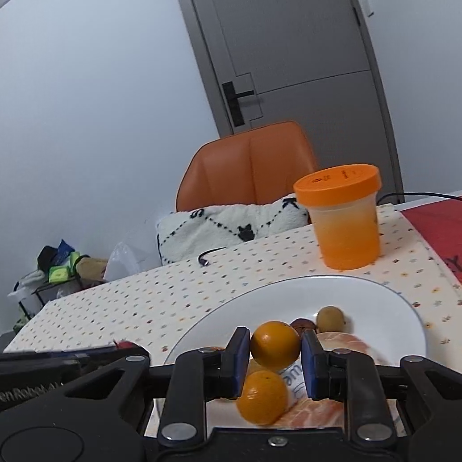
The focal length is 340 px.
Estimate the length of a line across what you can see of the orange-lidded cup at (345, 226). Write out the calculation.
True size: about 12.7 cm
Endpoints: (333, 167), (355, 268)
Apparent size = sqrt((355 - 333)^2 + (268 - 167)^2) = 103 px
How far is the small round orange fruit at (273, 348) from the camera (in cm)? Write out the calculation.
True size: about 2.0 cm
Endpoints: (264, 367), (286, 324)
Apparent size = sqrt((286 - 264)^2 + (367 - 324)^2) = 48 px
Depth = focal length * true size / apparent size = 340 * 2.0 / 48 = 14.2 cm
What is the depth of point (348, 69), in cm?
151.0
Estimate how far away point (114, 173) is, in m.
1.674
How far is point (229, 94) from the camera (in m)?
1.543
